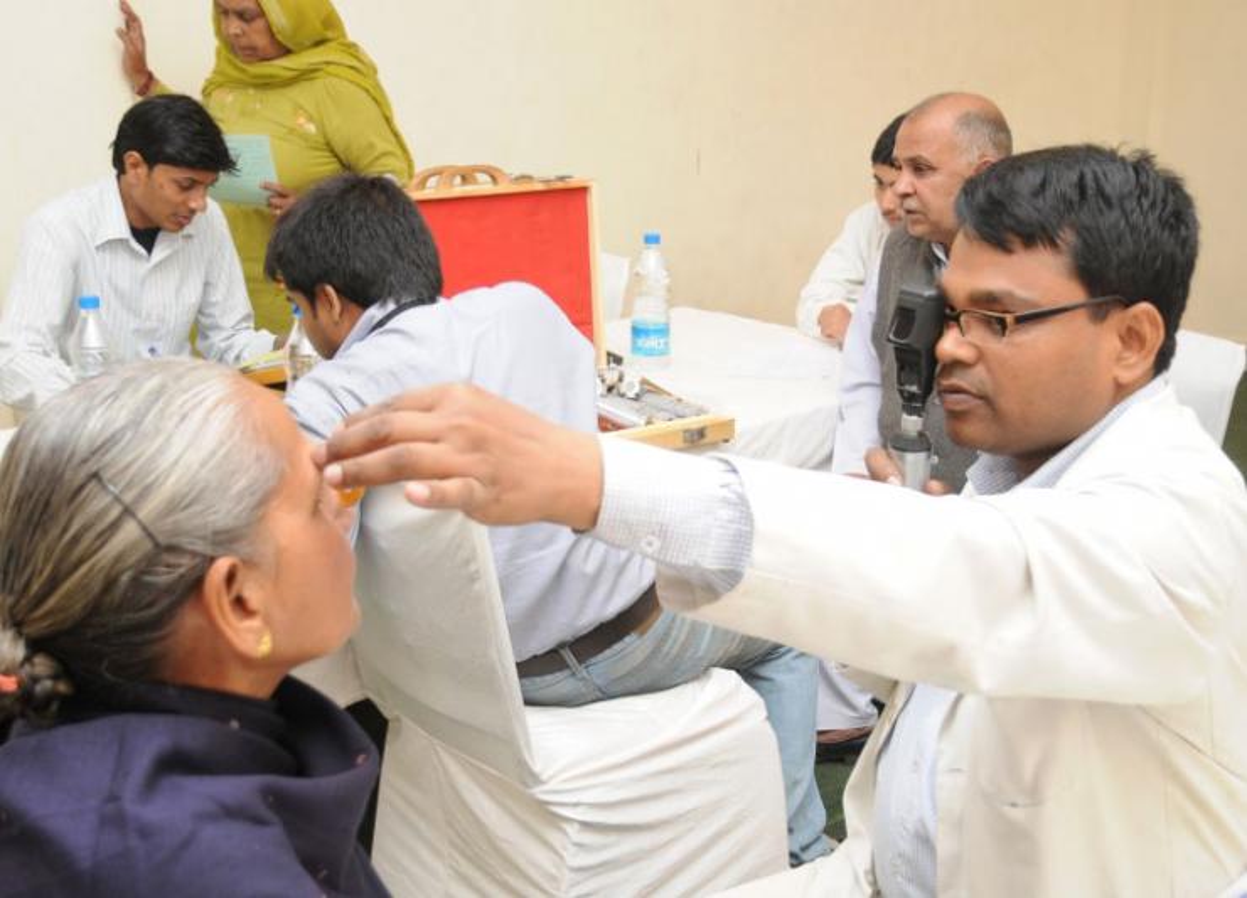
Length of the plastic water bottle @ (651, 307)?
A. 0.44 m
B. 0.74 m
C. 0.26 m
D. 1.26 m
C
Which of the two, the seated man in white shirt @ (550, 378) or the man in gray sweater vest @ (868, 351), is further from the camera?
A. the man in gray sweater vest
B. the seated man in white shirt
A
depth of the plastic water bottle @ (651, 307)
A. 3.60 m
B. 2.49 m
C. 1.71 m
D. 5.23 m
A
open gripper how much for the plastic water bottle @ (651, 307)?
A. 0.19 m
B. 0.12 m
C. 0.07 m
C
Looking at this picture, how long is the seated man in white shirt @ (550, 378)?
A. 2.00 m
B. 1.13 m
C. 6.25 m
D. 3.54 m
B
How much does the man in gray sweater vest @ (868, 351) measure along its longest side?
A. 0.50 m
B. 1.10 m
B
